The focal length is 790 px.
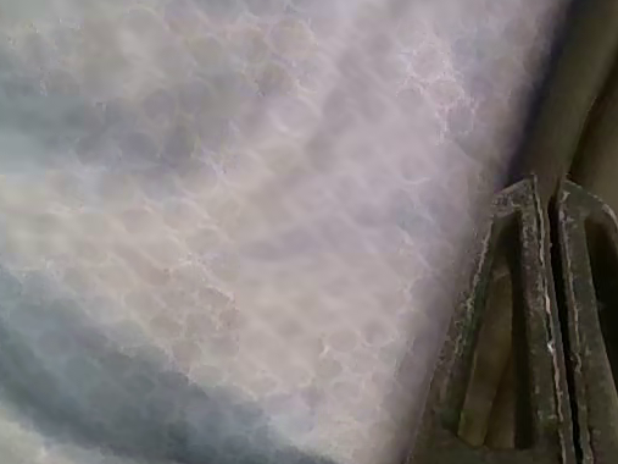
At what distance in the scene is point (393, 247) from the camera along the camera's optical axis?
6.84 inches

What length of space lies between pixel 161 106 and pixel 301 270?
0.043 metres

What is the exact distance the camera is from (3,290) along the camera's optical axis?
17.2cm

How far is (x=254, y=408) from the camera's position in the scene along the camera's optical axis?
0.619 ft

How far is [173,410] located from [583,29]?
123 millimetres

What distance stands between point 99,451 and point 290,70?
0.085 meters

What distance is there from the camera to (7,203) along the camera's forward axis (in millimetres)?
162

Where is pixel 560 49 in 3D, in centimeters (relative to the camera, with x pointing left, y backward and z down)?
(-5.4, -16.3, -3.9)

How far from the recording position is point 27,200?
0.161 m

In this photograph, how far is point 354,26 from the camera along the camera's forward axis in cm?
15.3

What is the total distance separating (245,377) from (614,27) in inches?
4.36

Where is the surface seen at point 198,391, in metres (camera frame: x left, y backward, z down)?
(0.024, -0.186, 0.036)

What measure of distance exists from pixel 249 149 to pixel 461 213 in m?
0.049

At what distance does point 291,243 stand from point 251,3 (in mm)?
48

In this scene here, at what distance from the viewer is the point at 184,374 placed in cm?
18.3

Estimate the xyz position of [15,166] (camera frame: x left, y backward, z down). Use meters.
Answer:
(0.052, -0.159, -0.012)

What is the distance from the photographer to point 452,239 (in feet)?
0.580

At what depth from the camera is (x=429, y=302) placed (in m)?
0.182
